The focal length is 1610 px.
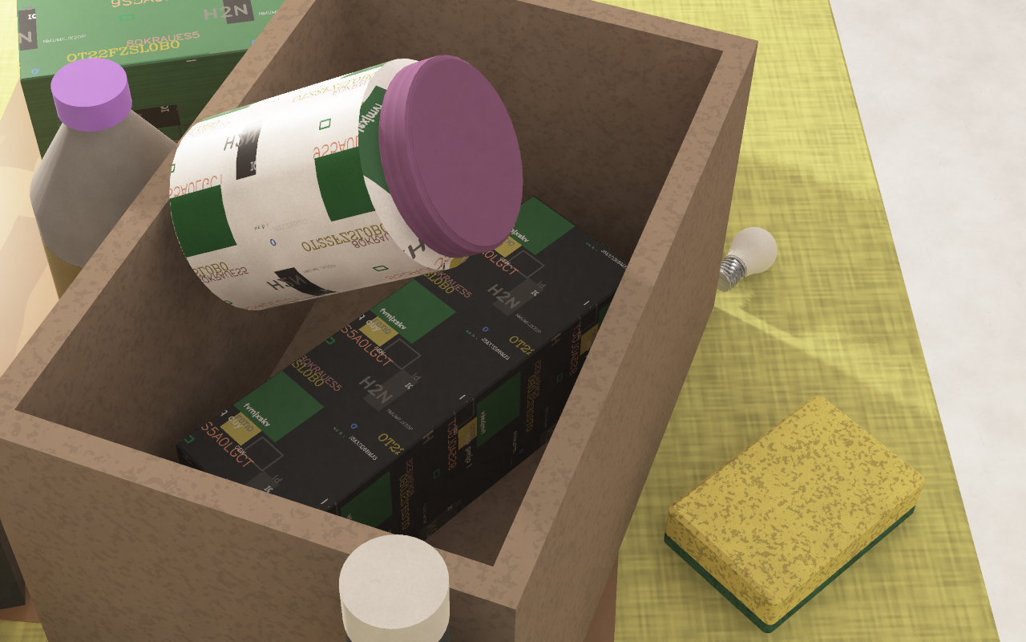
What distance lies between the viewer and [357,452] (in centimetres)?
65.6

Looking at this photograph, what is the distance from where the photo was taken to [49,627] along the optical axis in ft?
2.111

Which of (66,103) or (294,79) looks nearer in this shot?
(66,103)

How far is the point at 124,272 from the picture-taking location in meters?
0.601

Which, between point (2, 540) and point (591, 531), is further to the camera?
point (2, 540)

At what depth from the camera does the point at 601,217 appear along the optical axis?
78.3 centimetres

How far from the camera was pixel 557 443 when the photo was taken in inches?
21.49

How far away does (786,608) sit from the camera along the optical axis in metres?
0.687

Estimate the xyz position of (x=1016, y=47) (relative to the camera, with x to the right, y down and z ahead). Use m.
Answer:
(0.640, -0.347, 2.044)

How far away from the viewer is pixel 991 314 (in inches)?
68.61

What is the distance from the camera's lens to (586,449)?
1.802 feet

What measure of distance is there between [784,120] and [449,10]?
0.865 ft

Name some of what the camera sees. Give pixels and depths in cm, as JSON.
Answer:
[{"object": "jar", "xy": [347, 183], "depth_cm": 56.4}, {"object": "bulb", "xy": [747, 257], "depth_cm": 81.4}]

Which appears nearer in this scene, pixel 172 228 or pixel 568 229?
pixel 172 228

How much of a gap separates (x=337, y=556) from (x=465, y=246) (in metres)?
0.122

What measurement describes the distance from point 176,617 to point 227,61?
33.6cm

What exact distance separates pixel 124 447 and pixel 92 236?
0.150 m

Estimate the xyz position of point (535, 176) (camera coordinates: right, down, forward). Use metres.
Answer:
(0.011, -0.070, 0.779)
